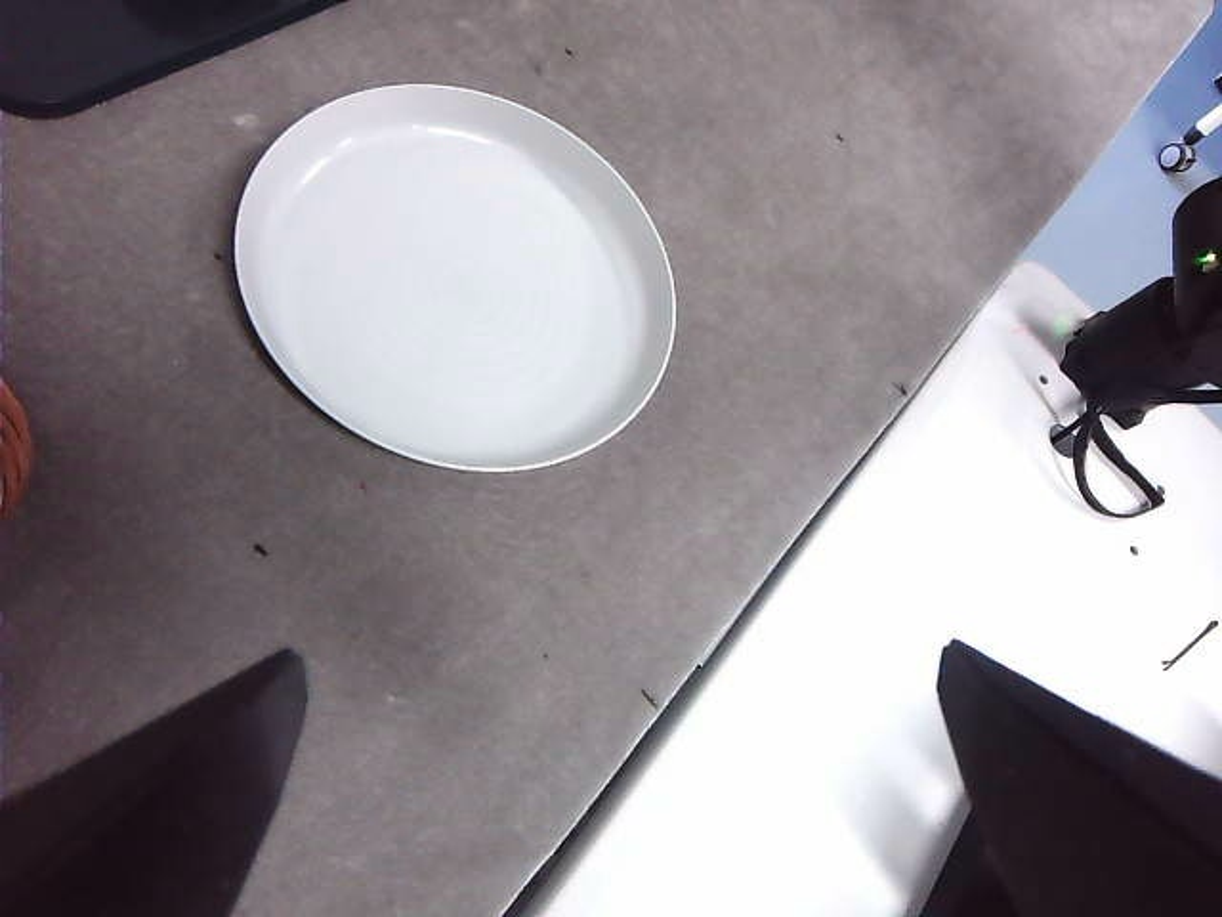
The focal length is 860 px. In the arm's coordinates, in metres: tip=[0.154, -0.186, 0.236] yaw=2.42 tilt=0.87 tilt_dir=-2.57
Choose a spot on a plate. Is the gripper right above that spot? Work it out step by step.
Plate: at (455, 277)
Where the gripper would land: (439, 804)
Offset right in the image ≈ -0.015 m
Offset up in the image ≈ 0.213 m
Image right, in the arm's axes = (cos(yaw), sin(yaw)) = (cos(2.42), sin(2.42)) = (-0.751, 0.661)
Image up, in the arm's axes = (-sin(yaw), cos(yaw)) = (-0.661, -0.751)
Move = offset right · image right + offset up · image up = -0.015 · (-0.751, 0.661) + 0.213 · (-0.661, -0.751) = (-0.130, -0.170) m
Target = tip + move = (0.154, -0.186) + (-0.130, -0.170) = (0.024, -0.356) m
Length of the move = √((-0.130)² + (-0.170)²) = 0.214 m
Lined up (within 0.02 m)? 0.214 ≥ 0.02, so no
